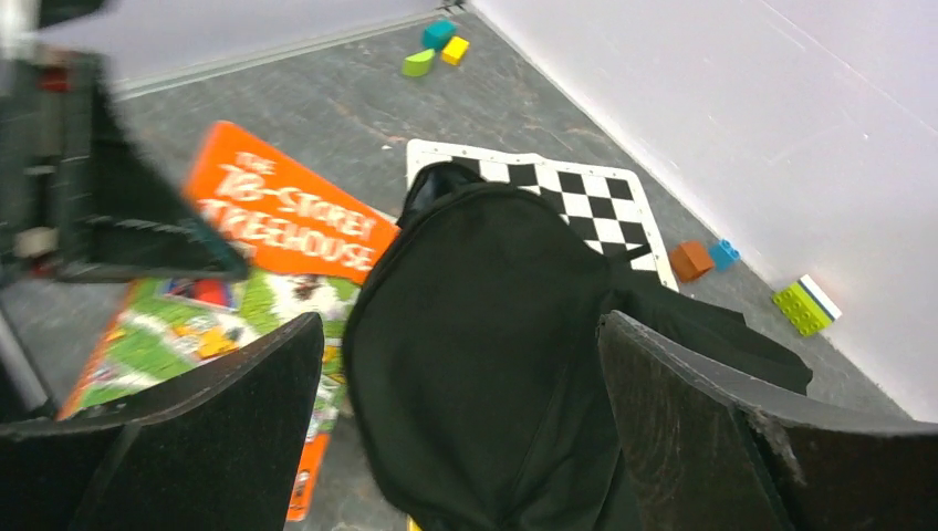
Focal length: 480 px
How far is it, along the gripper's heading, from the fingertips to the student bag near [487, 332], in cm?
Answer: roughly 12 centimeters
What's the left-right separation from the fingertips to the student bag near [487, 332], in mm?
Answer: 18 millimeters to the right
